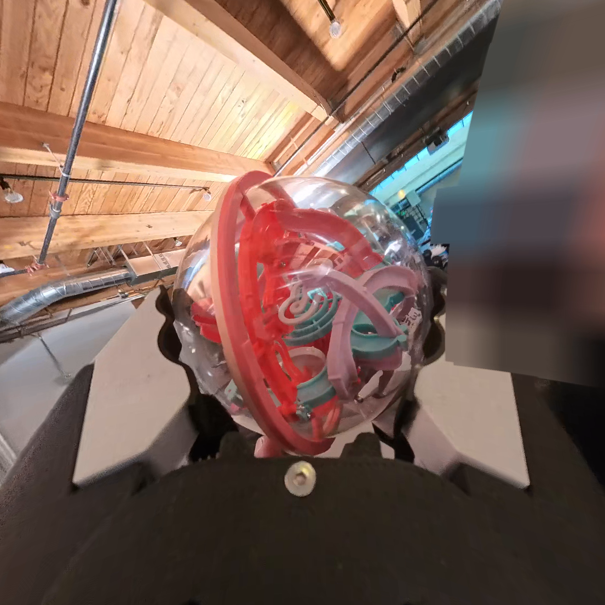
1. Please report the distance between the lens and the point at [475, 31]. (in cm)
approx. 272.4 centimeters
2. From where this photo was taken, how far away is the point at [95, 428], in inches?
approx. 2.4 inches
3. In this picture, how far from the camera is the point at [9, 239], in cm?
approx. 240.1 centimeters
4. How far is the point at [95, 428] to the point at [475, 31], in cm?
approx. 439.4 centimeters
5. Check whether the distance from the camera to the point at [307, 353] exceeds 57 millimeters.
yep
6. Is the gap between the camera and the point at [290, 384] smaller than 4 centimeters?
nope
